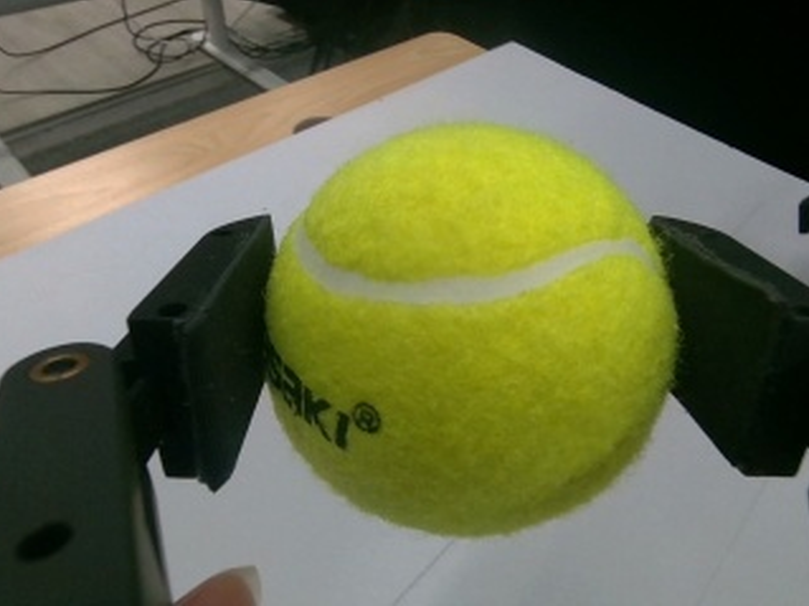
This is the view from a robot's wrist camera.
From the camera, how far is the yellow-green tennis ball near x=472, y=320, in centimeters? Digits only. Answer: 8
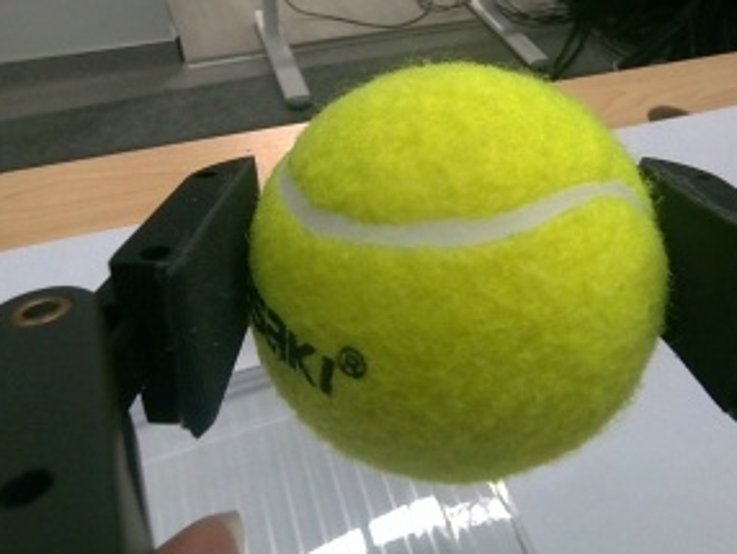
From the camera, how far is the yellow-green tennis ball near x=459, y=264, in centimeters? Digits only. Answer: 8
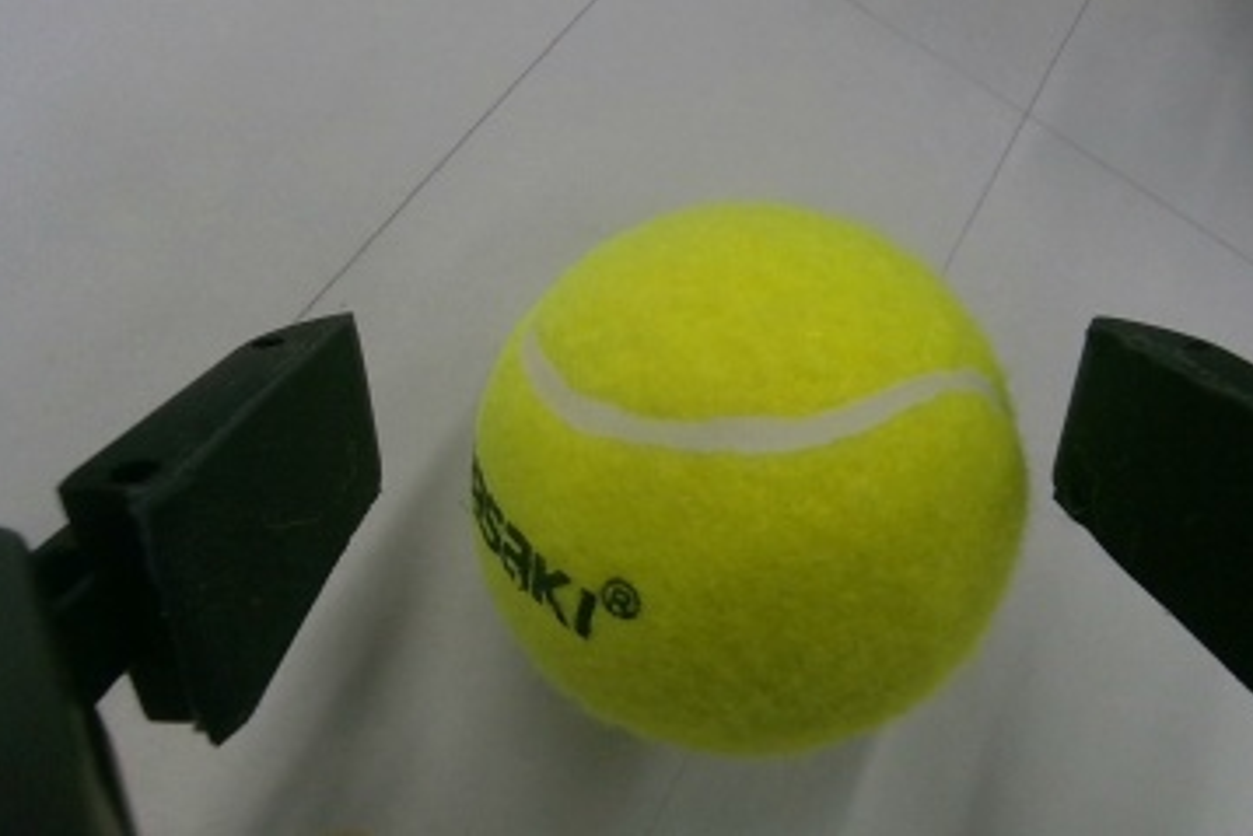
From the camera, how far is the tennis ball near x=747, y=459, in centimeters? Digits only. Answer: 7
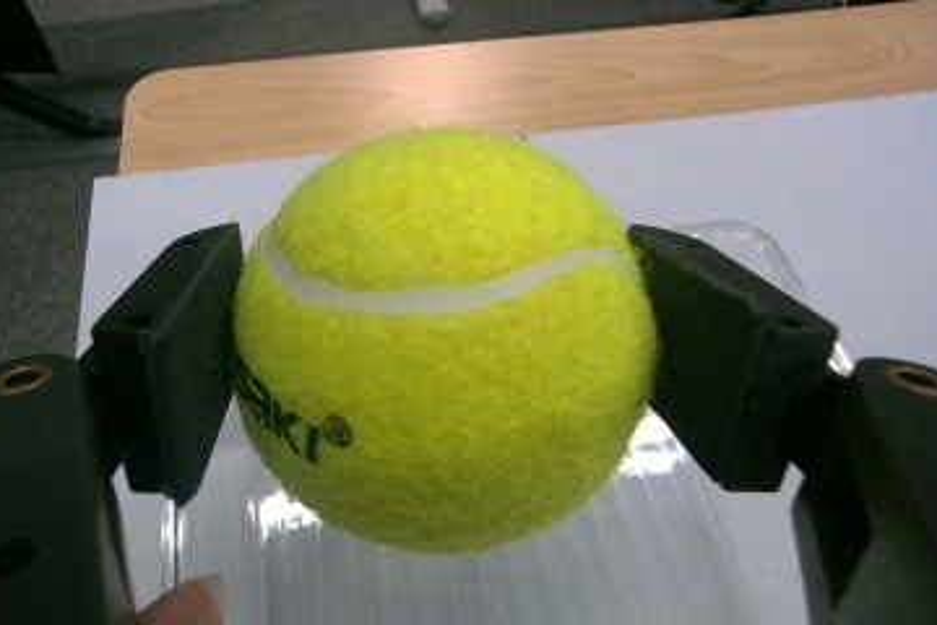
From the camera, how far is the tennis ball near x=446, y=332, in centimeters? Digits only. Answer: 8
